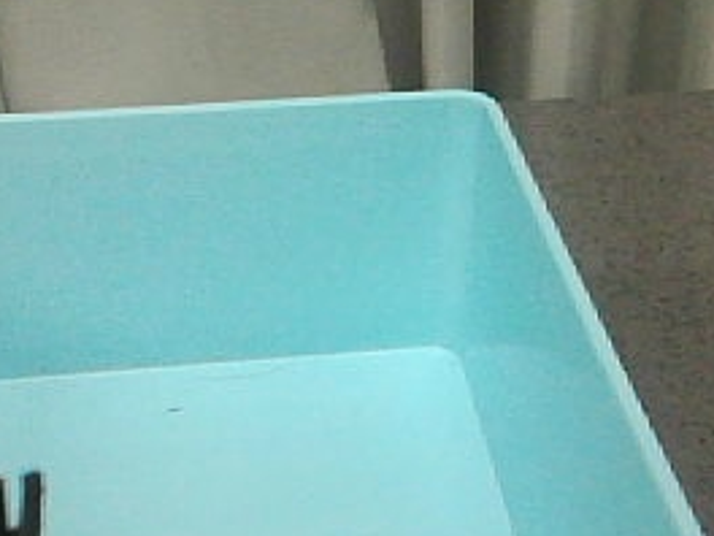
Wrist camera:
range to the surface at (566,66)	27 inches
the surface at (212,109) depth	17 inches
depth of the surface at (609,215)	23 inches
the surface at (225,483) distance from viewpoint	17 inches
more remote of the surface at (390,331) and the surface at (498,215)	The surface at (390,331)
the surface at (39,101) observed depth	26 inches
